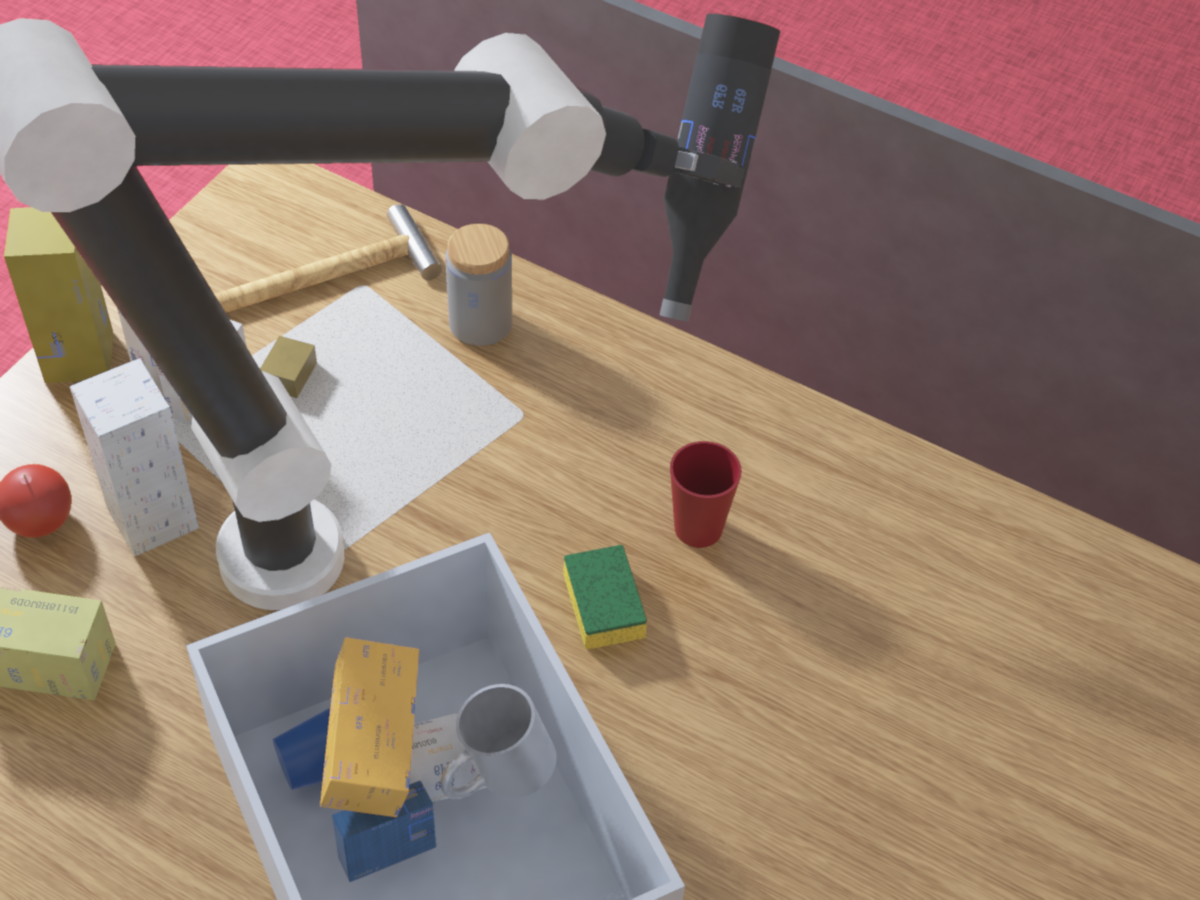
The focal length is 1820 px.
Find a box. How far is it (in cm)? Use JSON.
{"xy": [136, 456], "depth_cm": 180.3}
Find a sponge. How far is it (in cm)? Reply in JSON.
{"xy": [604, 597], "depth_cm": 185.8}
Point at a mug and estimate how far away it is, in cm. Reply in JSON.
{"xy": [497, 731], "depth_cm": 167.3}
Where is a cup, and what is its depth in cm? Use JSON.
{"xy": [703, 478], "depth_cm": 193.5}
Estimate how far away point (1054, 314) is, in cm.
214.3
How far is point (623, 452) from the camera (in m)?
2.019
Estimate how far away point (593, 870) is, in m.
1.704
